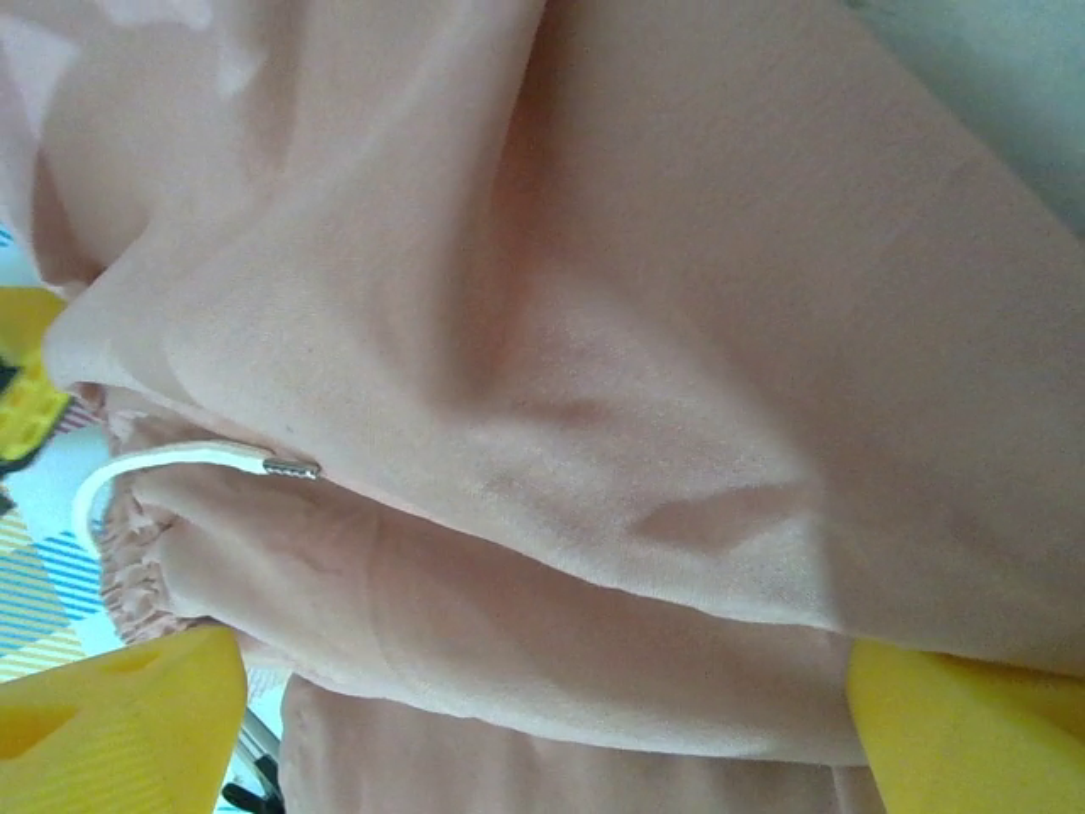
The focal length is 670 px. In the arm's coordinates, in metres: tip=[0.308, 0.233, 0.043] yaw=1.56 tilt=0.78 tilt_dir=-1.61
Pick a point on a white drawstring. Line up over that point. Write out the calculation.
White drawstring: at (221, 453)
Where the gripper would land: (626, 597)
Offset right in the image ≈ -0.084 m
Offset up in the image ≈ 0.006 m
Image right, in the arm's axes = (cos(yaw), sin(yaw)) = (cos(1.56), sin(1.56)) = (0.011, 1.000)
Image up, in the arm's axes = (-sin(yaw), cos(yaw)) = (-1.000, 0.011)
Move = offset right · image right + offset up · image up = -0.084 · (0.011, 1.000) + 0.006 · (-1.000, 0.011) = (-0.007, -0.084) m
Target = tip + move = (0.308, 0.233) + (-0.007, -0.084) = (0.301, 0.149) m
Length of the move = √((-0.007)² + (-0.084)²) = 0.084 m
Lined up before the move (within 0.02 m)? 0.084 ≥ 0.02, so no
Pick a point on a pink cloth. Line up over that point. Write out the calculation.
Pink cloth: at (668, 343)
Where the gripper would land: (626, 597)
Offset right in the image ≈ 0.004 m
Offset up in the image ≈ 0.043 m
Image right, in the arm's axes = (cos(yaw), sin(yaw)) = (cos(1.56), sin(1.56)) = (0.011, 1.000)
Image up, in the arm's axes = (-sin(yaw), cos(yaw)) = (-1.000, 0.011)
Move = offset right · image right + offset up · image up = 0.004 · (0.011, 1.000) + 0.043 · (-1.000, 0.011) = (-0.043, 0.004) m
Target = tip + move = (0.308, 0.233) + (-0.043, 0.004) = (0.265, 0.237) m
Length of the move = √((-0.043)² + 0.004²) = 0.043 m
Lined up before the move (within 0.02 m)? 0.043 ≥ 0.02, so no
